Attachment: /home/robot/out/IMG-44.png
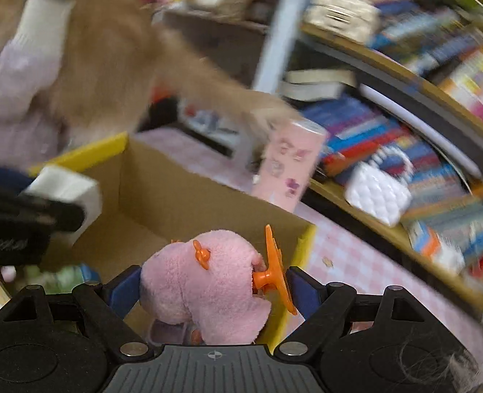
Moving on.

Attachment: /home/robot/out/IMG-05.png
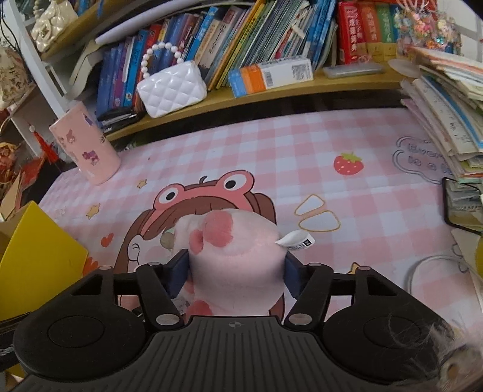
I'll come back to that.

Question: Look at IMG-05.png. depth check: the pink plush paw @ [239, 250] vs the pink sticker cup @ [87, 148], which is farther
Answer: pink sticker cup

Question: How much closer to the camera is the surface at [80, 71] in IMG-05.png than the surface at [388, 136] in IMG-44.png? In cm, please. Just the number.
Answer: 13.1

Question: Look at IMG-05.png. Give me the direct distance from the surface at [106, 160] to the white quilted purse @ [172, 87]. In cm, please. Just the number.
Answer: 19.5

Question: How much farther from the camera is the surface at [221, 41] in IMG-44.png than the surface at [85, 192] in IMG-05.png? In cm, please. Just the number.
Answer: 42.1

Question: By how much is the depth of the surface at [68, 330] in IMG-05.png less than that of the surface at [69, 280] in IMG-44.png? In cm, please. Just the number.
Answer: 15.8

